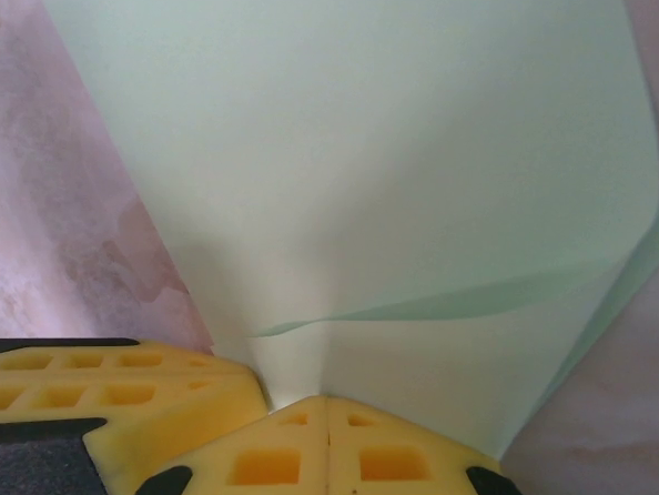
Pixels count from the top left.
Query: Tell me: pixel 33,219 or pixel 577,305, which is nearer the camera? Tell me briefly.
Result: Pixel 577,305.
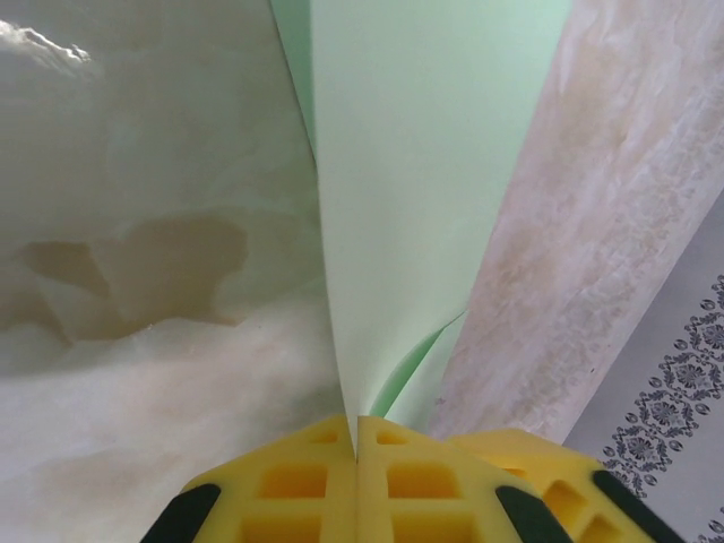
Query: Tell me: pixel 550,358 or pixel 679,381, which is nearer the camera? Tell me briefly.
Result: Pixel 550,358.
